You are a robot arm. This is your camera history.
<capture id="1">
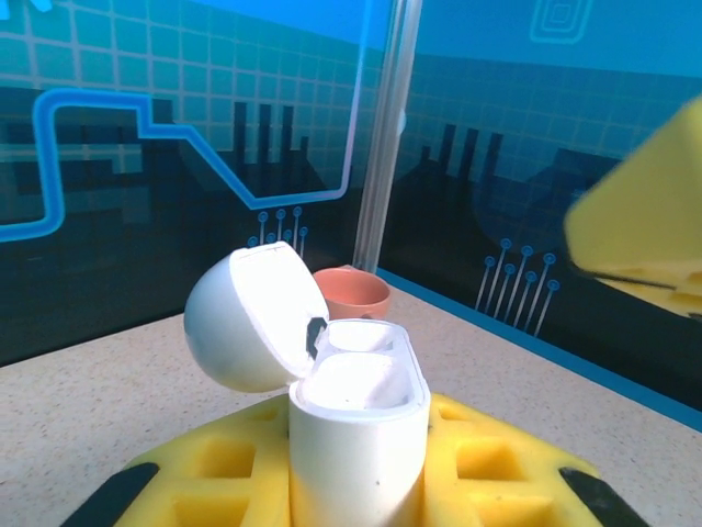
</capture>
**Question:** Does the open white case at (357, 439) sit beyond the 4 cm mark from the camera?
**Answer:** Yes

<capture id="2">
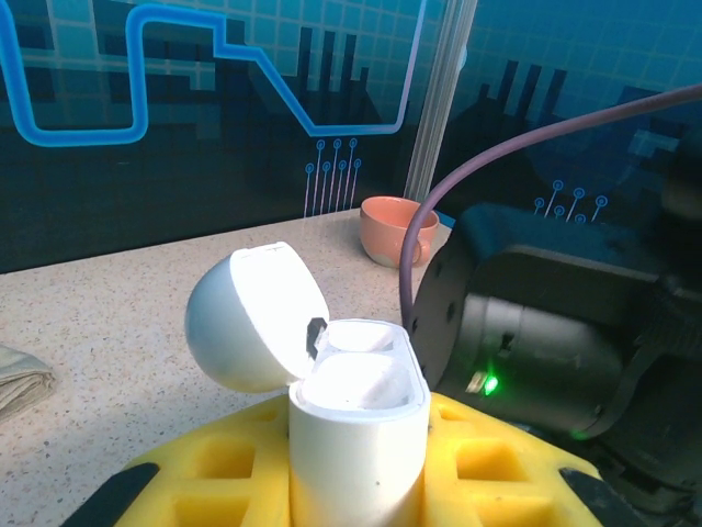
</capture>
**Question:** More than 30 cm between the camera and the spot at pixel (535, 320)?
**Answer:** No

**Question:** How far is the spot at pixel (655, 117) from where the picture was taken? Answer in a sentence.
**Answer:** Relative to the camera, the spot at pixel (655, 117) sits at a depth of 59.4 cm.

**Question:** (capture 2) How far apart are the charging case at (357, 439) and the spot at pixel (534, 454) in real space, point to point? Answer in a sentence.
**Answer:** The distance separating the charging case at (357, 439) and the spot at pixel (534, 454) is roughly 2.8 cm.

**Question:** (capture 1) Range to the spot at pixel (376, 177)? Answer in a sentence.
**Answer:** The spot at pixel (376, 177) appears at a camera distance of 83.1 cm.

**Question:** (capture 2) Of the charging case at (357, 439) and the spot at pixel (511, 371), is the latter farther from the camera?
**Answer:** Yes

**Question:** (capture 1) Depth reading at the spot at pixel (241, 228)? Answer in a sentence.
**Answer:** The picture puts the spot at pixel (241, 228) at a depth of 65.8 cm.

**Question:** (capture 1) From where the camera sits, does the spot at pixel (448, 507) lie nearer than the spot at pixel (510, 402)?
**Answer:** Yes

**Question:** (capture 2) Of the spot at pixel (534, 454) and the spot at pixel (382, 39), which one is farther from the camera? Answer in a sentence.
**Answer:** Comparing how far the spot at pixel (382, 39) and the spot at pixel (534, 454) are from the camera, the farther is the spot at pixel (382, 39).

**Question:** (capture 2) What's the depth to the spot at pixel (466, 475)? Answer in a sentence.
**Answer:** The distance from the camera to the spot at pixel (466, 475) is 6.8 cm.

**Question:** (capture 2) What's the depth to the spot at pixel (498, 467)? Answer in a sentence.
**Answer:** The picture puts the spot at pixel (498, 467) at a depth of 6.7 cm.

